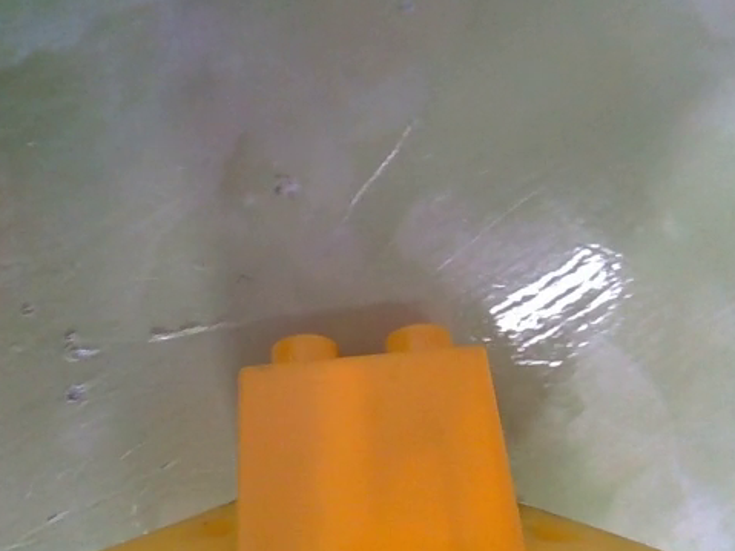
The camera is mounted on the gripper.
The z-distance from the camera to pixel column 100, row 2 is 3 in.
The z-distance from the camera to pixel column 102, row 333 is 3 in.
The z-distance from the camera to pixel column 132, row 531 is 4 in.
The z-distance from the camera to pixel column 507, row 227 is 3 in.
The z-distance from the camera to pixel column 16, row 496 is 3 in.
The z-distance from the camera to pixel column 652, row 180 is 3 in.
